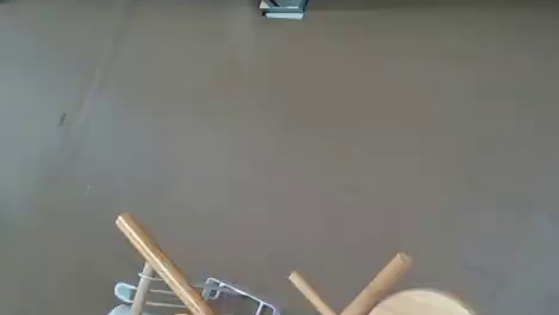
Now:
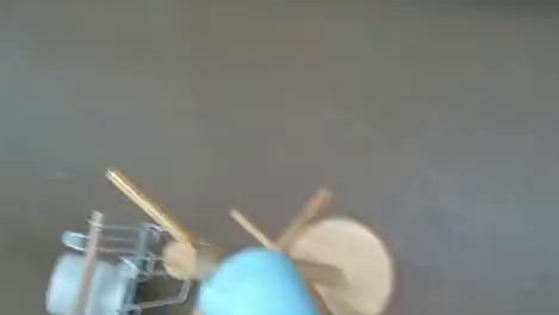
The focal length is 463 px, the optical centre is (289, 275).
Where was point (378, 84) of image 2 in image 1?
[483, 129]
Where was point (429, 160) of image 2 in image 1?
[548, 222]
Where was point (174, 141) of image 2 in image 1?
[247, 190]
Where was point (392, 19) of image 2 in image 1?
[504, 55]
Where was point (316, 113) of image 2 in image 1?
[405, 163]
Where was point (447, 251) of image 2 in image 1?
out of view
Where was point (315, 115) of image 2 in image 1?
[404, 164]
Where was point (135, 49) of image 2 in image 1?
[218, 97]
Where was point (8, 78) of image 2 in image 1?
[103, 127]
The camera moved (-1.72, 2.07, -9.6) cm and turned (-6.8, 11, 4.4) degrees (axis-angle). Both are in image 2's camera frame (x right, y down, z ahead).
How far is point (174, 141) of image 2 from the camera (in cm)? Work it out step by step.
Match in image 1: (247, 190)
Lens distortion: small
Corrected for the turn = (247, 190) rotated by (6.8, -11, -4.4) degrees = (143, 134)
Parallax in x = 143 - 174 = -31 px
Pixels from centre = 143 - 289 = -146 px
Depth = (focal length * move right - pixels from centre * move ahead) / parallax = (463 * (-1.72) - (-146) * (-9.6)) / (-31) = (-796.36 - 1401.6) / (-31) = -2197.96 / (-31) = 70.9 cm
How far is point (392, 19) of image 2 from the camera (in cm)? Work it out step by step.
Match in image 1: (504, 55)
Lens distortion: small
Corrected for the turn = (504, 55) rotated by (6.8, -11, -4.4) degrees = (395, -12)
Parallax in y = -12 - 19 = -31 px
Pixels from centre = -12 - 275 = -287 px
Depth = (focal length * move down - pixels from centre * move ahead) / parallax = (463 * 2.07 - (-287) * (-9.6)) / (-31) = (958.41 - 2755.2) / (-31) = -1796.79 / (-31) = 58.0 cm
